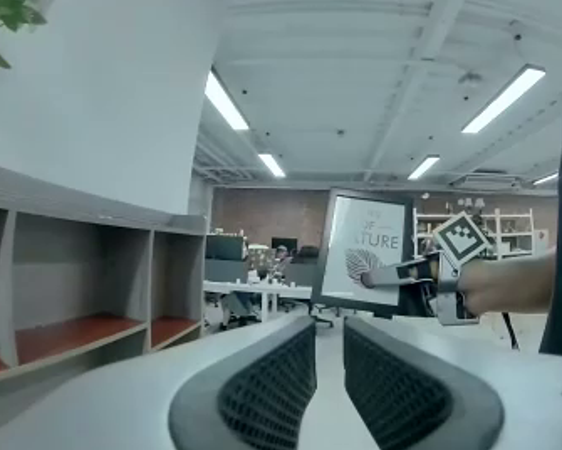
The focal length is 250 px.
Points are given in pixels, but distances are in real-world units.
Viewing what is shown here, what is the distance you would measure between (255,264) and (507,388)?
3.186 meters

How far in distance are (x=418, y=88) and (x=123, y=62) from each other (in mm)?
2328

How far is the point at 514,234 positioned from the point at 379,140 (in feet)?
10.947

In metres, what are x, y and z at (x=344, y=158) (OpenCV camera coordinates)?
(1.106, -1.168, 4.249)

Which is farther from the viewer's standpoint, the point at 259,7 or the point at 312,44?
the point at 312,44

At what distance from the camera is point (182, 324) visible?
0.729m

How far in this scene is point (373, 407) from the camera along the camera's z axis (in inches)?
3.43

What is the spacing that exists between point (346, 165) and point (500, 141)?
105.23 inches

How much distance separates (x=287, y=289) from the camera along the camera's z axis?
104.68 inches

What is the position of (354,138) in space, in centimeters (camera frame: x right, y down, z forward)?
(107.4, -128.5, 349.6)

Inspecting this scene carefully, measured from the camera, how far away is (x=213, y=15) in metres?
0.893

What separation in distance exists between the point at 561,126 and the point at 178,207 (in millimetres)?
4350

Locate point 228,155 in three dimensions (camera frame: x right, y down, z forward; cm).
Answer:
(-95.5, -122.8, 447.1)

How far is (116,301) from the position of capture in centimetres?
55.0

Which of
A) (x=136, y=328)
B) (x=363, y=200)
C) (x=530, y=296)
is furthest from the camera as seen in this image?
(x=136, y=328)

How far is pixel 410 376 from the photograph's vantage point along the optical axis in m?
0.067

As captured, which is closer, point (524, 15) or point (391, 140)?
point (524, 15)

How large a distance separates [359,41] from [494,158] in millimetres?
3449

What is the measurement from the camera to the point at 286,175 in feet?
15.384

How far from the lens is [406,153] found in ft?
12.338

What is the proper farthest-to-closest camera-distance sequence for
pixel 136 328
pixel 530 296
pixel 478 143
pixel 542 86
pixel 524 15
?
pixel 478 143 → pixel 542 86 → pixel 524 15 → pixel 136 328 → pixel 530 296

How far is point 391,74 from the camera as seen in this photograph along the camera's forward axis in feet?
6.513

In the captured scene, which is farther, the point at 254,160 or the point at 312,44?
the point at 254,160
